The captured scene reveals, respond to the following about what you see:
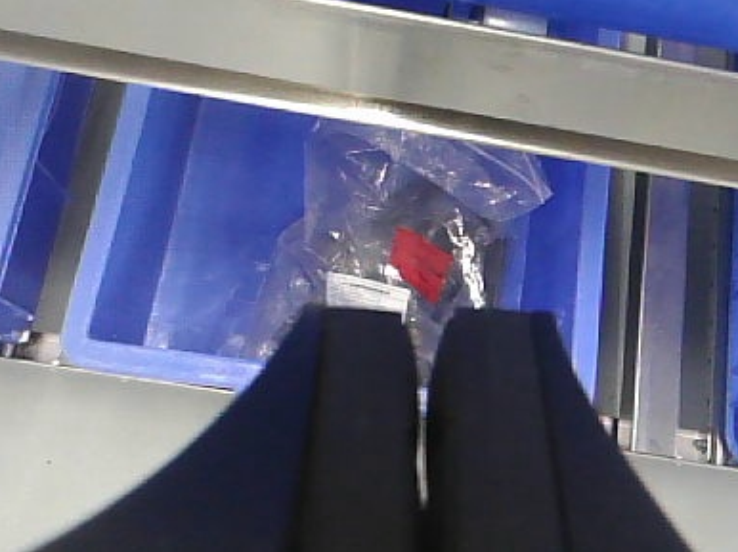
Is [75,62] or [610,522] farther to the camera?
[75,62]

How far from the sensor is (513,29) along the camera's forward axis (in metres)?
0.286

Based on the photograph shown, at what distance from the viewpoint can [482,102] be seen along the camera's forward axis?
0.324 m

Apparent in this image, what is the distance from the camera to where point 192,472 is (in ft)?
0.280

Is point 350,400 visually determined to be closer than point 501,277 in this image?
Yes

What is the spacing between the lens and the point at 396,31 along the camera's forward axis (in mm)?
289

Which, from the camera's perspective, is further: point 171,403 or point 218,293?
point 171,403

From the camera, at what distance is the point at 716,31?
30.0 cm

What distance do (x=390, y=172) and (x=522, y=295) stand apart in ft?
0.515

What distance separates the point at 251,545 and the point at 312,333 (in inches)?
1.51

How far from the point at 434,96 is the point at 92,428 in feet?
2.540

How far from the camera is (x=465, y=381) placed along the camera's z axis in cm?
10.3

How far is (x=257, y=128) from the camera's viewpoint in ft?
2.924

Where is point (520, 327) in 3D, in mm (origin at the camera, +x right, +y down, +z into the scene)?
(18, 6, 112)

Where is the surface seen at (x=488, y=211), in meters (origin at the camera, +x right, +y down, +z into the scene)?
(0.097, -0.053, 0.766)

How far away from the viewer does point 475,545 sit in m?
0.082

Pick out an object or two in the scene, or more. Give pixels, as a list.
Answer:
- clear plastic bag [413, 232]

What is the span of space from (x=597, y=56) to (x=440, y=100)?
0.059 meters
